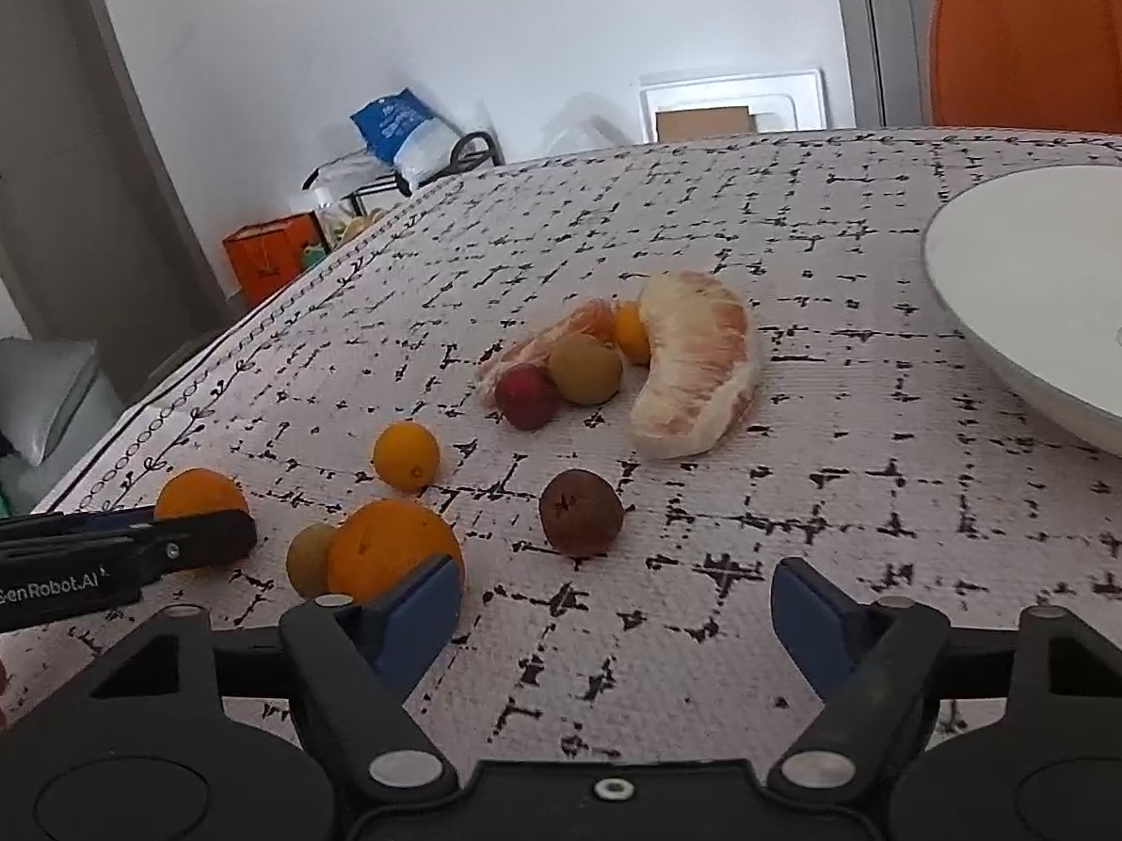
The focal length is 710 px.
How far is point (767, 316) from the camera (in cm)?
28.6
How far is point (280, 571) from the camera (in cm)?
22.9
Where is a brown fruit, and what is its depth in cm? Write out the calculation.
Position in the image: (582, 511)
Endpoints: (541, 495), (618, 534)
Size in the image = √((618 - 541)² + (534 - 495)²) = 86 px
Physical size ≈ 2.5 cm
Depth = focal length · physical size / size in the image = 710 · 2.5 / 86 = 20.6 cm
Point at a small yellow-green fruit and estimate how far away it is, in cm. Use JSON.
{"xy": [312, 556], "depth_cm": 19.8}
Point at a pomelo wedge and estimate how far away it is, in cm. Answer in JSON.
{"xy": [693, 361], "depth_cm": 23.8}
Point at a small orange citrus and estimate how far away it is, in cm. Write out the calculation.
Position in the image: (407, 453)
Endpoints: (381, 431), (434, 483)
Size in the image = √((434 - 381)² + (483 - 431)²) = 74 px
Physical size ≈ 2.7 cm
Depth = focal length · physical size / size in the image = 710 · 2.7 / 74 = 25.9 cm
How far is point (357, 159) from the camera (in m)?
1.898
